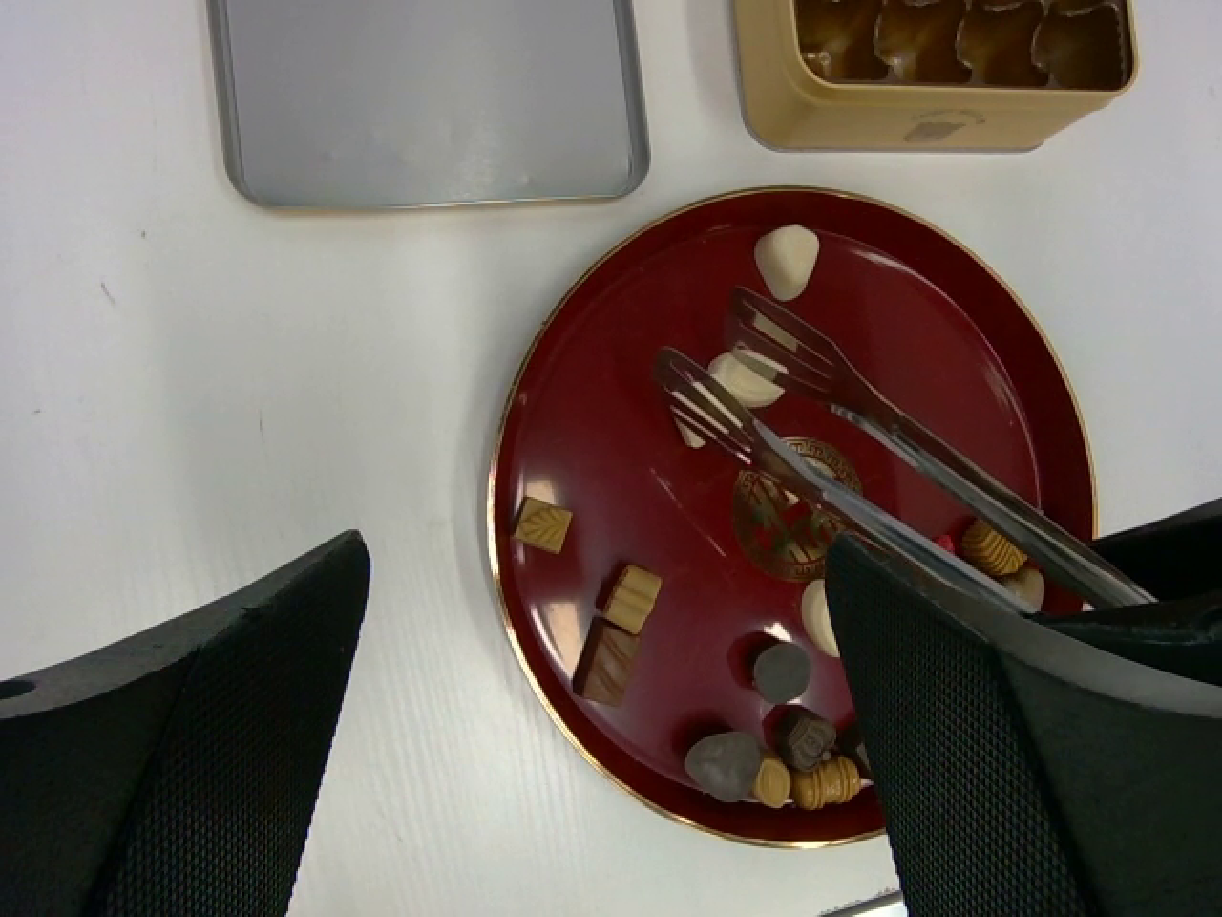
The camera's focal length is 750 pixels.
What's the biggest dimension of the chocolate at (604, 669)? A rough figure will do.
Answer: I'd guess 32 mm.
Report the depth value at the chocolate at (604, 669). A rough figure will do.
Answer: The chocolate at (604, 669) sits about 323 mm away.
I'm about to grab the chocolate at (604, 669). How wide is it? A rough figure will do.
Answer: I'd say 22 mm.
